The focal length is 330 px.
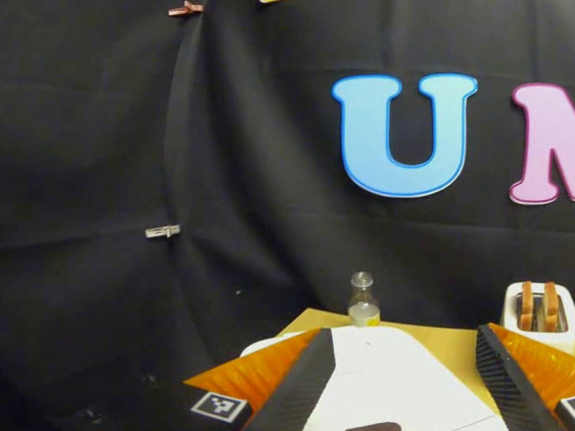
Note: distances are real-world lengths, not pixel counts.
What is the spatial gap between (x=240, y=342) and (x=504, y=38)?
122.1cm

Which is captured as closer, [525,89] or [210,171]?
[525,89]

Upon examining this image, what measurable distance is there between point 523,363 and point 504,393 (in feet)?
0.051

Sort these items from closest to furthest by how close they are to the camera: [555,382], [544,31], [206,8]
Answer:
1. [555,382]
2. [544,31]
3. [206,8]

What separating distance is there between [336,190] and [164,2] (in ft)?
2.857

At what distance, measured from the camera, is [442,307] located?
68.7 centimetres

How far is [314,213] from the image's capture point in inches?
31.09

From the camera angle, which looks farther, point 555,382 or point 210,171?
point 210,171

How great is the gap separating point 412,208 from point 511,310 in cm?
33.8

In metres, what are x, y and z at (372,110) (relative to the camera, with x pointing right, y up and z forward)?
(0.183, 0.272, 0.672)

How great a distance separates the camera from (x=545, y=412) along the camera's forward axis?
53 millimetres

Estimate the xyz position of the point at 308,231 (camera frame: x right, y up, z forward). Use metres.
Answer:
(0.050, -0.045, 0.804)

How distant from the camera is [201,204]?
0.946m

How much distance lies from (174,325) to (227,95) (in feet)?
2.588

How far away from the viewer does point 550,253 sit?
1.682 feet

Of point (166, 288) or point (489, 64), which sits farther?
point (166, 288)

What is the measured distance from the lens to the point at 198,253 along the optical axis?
3.179 feet

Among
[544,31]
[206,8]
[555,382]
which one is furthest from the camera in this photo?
[206,8]

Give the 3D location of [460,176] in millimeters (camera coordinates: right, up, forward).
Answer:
(360, 91, 596)

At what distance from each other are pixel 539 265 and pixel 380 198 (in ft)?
1.334

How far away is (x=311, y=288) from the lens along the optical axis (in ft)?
2.780

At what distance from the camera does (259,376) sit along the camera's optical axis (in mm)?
111

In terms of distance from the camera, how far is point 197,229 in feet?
3.144
